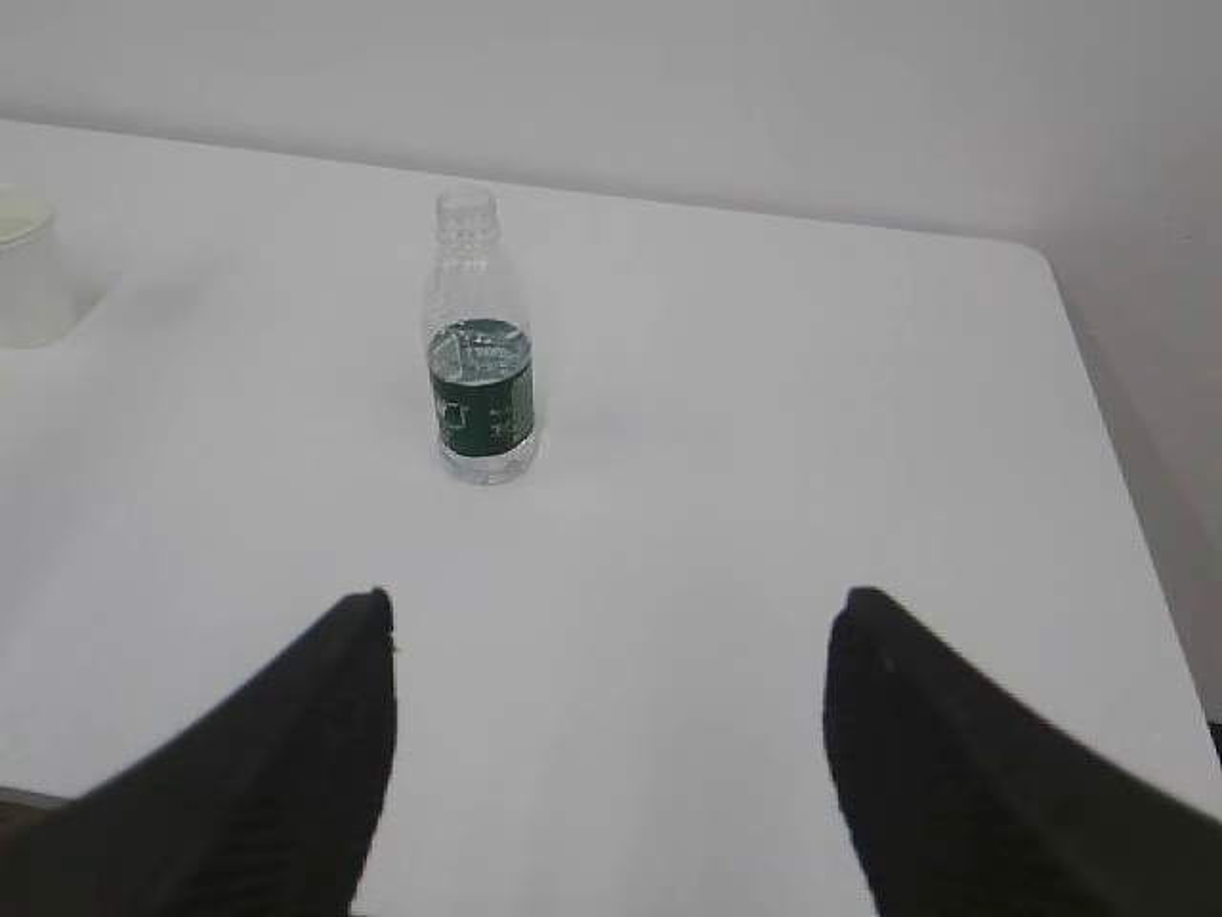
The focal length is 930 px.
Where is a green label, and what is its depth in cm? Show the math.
Position in the image: (485, 419)
Edges: (437, 417), (532, 406)
Apparent span = sqrt((532 - 437)^2 + (417 - 406)^2) = 96 px
Actual span: about 5.4 cm
Depth = focal length * actual span / apparent span = 930 * 5.4 / 96 = 52.3 cm
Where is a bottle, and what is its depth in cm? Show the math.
Position in the image: (472, 323)
Edges: (458, 187), (495, 481)
Apparent span = sqrt((495 - 458)^2 + (481 - 187)^2) = 296 px
Actual span: about 17.0 cm
Depth = focal length * actual span / apparent span = 930 * 17.0 / 296 = 53.4 cm
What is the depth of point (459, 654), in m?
0.466
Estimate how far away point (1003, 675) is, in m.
0.474
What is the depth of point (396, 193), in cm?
77.7
